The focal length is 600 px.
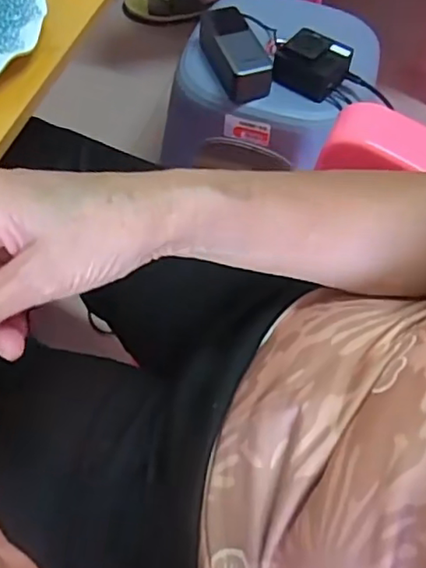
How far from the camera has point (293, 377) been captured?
13.38 inches

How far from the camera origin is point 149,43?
1299 millimetres

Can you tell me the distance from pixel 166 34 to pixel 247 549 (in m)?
1.208

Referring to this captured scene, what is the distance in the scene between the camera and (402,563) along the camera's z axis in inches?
10.37

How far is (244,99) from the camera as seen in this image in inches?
29.17

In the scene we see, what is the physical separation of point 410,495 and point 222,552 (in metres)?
0.104

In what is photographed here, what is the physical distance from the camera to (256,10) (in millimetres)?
824

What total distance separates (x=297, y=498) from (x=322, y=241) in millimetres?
125

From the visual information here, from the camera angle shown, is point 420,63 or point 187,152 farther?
point 420,63

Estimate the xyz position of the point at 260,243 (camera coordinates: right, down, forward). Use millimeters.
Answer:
(25, -24, 319)

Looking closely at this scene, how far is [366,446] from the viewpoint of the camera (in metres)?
0.291

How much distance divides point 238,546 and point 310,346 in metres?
0.105

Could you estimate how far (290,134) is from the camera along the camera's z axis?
0.756 m

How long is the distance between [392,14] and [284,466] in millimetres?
1490

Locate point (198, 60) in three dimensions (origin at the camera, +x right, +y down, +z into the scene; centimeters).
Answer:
(-2.0, -31.1, 79.2)

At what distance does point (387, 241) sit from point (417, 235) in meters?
0.020

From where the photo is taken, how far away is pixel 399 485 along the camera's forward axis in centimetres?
26.9

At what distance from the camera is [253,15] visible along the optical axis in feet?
2.706

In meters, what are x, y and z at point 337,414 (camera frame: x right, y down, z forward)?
(0.061, 0.061, 0.319)
